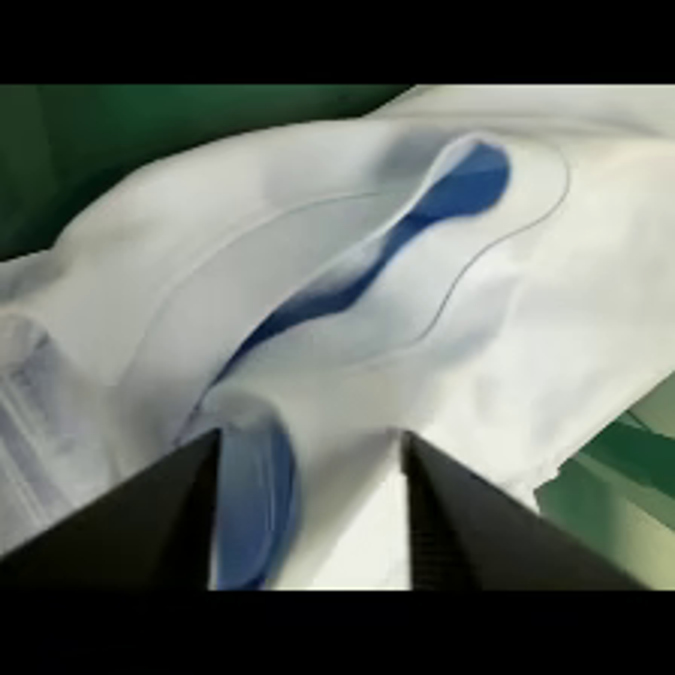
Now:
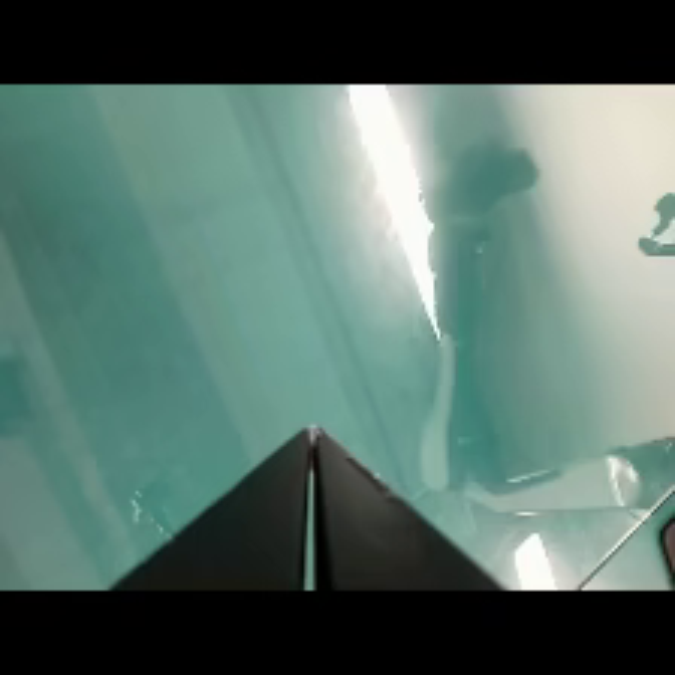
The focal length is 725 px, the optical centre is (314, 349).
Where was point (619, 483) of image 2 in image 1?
out of view
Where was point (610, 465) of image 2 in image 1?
out of view
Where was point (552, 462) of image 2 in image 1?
out of view
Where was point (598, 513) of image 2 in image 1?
out of view
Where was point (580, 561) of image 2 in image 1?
out of view
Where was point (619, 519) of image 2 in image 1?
out of view
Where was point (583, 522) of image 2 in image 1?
out of view
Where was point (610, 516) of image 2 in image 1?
out of view
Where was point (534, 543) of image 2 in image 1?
out of view
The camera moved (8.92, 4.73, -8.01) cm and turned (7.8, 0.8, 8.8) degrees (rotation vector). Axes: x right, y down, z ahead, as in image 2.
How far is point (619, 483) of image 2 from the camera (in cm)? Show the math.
Match in image 1: out of view, so can't triangulate
Depth by eye ≈ 55.1 cm
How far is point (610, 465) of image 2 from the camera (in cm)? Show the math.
Match in image 1: out of view, so can't triangulate
Depth by eye ≈ 54.6 cm
